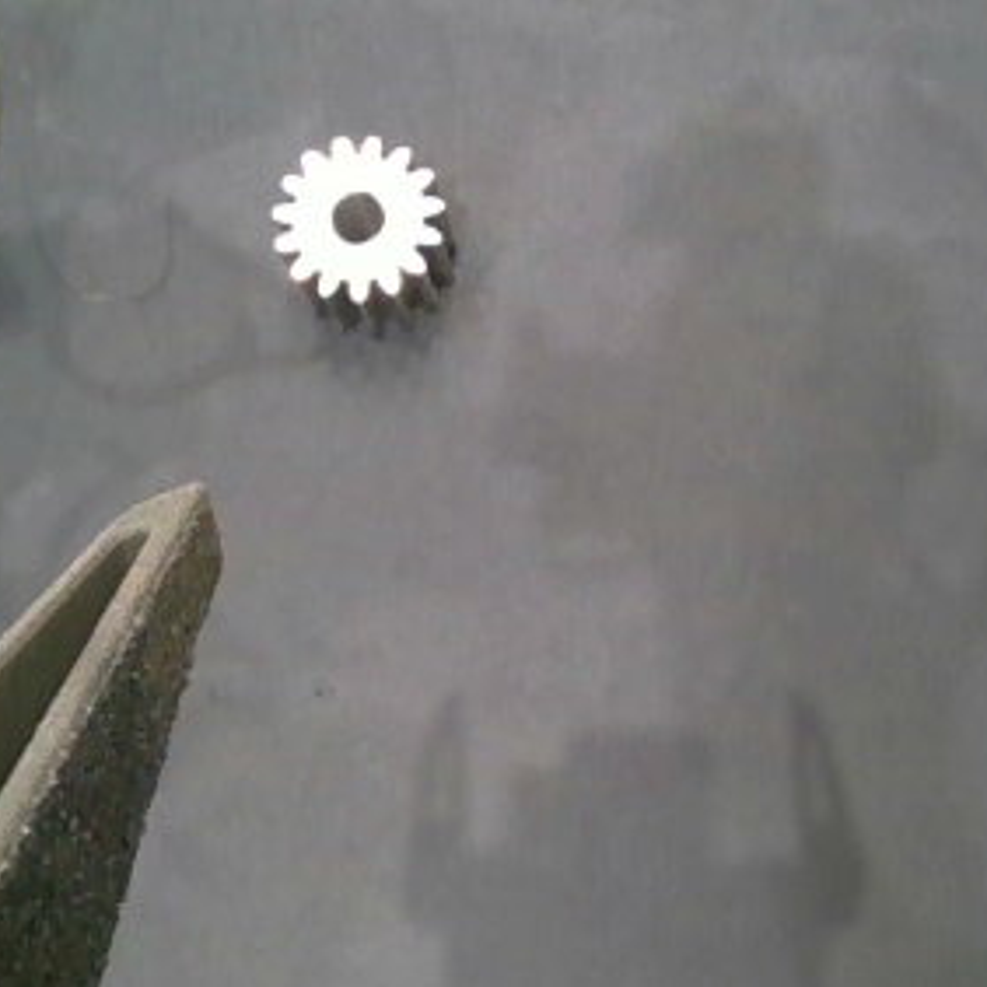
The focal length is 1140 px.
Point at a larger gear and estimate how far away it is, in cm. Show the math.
Position in the image: (369, 243)
Edge pixels: (292, 271), (436, 199)
Apparent size = √((436 − 292)² + (271 − 199)²) = 161 px
Physical size ≈ 4.6 cm
Distance from the camera = focal length × physical size ÷ apparent size = 1140 × 4.6 ÷ 161 = 32.6 cm
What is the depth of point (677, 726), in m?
0.34
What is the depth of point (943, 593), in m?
0.34
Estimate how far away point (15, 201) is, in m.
0.36
